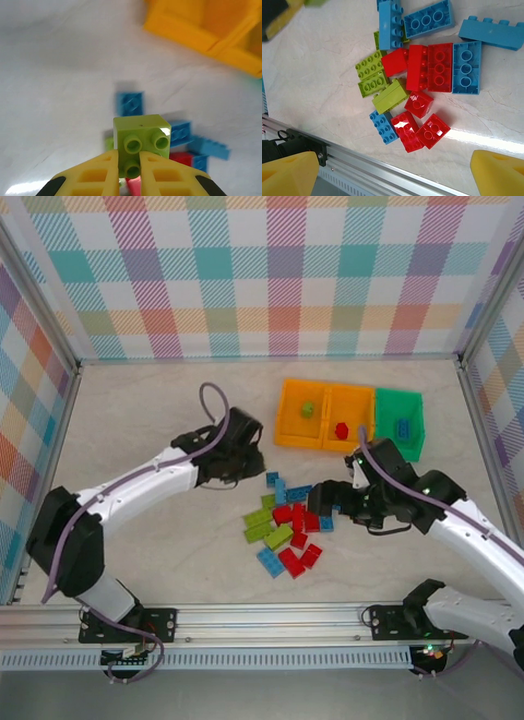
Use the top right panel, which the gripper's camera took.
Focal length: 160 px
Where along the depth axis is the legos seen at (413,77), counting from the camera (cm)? about 22.7 centimetres
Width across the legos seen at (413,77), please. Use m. about 0.028 metres
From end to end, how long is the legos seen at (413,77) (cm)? about 6.3 centimetres
